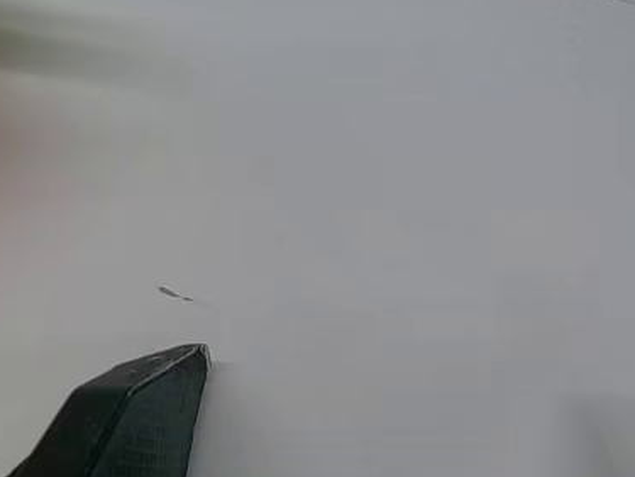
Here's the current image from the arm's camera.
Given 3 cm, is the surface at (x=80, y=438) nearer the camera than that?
no

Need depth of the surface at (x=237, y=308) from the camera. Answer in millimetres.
around 120 mm

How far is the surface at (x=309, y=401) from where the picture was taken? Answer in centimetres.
around 11.0 cm

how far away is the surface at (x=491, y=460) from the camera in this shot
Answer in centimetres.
around 10.7 cm

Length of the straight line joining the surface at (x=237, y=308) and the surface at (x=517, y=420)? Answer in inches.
around 2.1 in

